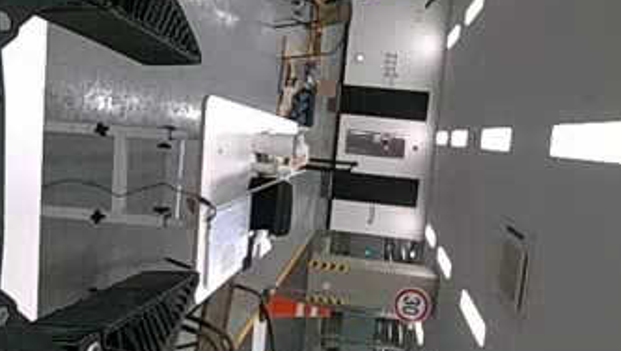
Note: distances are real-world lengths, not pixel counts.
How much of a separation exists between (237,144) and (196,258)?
1.350 feet

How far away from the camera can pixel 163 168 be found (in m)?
2.33

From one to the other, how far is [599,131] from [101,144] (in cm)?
300.2

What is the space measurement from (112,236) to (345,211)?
18.978 ft

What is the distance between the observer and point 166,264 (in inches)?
96.78

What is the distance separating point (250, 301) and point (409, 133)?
4.30 metres

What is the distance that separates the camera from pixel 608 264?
92.67 inches

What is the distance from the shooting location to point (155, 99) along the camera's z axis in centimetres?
223.0

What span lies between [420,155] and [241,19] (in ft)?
16.05

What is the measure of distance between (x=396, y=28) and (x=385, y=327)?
5.89m

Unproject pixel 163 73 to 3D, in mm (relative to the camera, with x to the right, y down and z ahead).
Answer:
(-802, -561, 2275)

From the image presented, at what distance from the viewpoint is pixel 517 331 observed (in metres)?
3.62

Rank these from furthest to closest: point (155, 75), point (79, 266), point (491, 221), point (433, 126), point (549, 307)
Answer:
1. point (433, 126)
2. point (491, 221)
3. point (549, 307)
4. point (155, 75)
5. point (79, 266)

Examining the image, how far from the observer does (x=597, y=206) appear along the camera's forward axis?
2535 mm

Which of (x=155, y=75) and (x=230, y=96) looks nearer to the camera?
(x=155, y=75)

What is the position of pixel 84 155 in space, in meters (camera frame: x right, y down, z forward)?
(-0.926, -0.082, 1.739)

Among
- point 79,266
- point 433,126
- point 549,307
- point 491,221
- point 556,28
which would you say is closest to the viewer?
point 79,266

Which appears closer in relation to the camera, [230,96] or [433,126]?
[230,96]

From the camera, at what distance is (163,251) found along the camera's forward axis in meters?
2.41

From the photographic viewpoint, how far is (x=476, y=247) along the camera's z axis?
5.12 meters

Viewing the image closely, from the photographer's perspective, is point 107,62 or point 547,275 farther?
point 547,275

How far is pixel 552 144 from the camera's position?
329.0 cm

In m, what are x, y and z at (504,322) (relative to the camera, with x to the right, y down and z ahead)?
(1.961, 1.483, 3.937)
